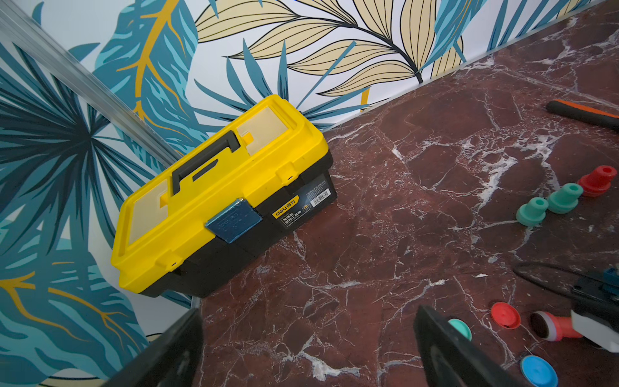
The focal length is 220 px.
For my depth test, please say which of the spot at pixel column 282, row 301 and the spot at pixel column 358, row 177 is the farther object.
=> The spot at pixel column 358, row 177.
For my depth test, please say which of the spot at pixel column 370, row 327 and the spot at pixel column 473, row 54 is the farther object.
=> The spot at pixel column 473, row 54.
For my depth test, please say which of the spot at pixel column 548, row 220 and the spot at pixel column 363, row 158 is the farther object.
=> The spot at pixel column 363, row 158.
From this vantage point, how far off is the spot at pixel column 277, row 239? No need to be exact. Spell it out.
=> Forty-three centimetres.
